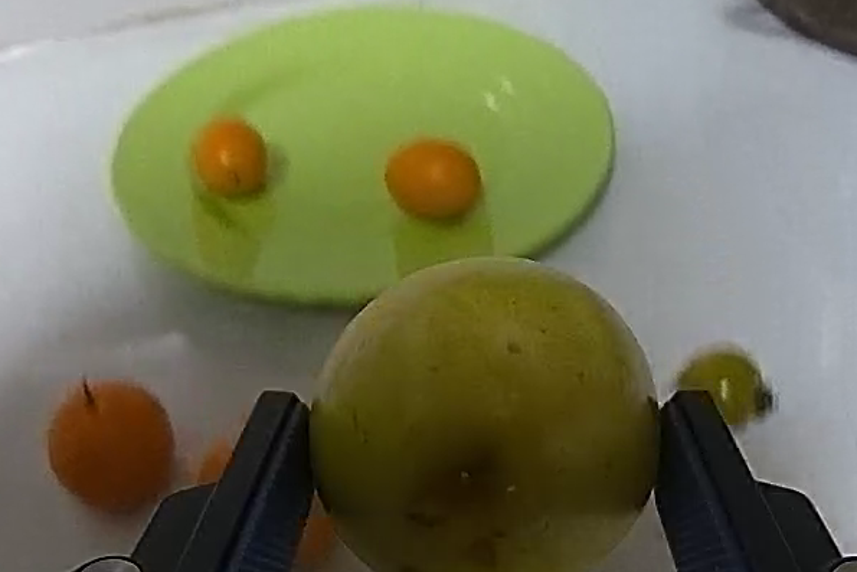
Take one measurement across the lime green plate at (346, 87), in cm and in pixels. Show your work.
True span ≈ 21.5 cm
Edges: (124, 217), (596, 85)
Span in pixels = √((596 − 124)² + (217 − 85)²) = 490 px
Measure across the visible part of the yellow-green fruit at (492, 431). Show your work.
True span ≈ 4.4 cm
Edges: (311, 431), (658, 431)
Span in pixels = 658 − 311 = 347 px
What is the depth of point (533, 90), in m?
0.415
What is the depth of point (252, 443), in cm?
10.2
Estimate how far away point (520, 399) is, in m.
0.099
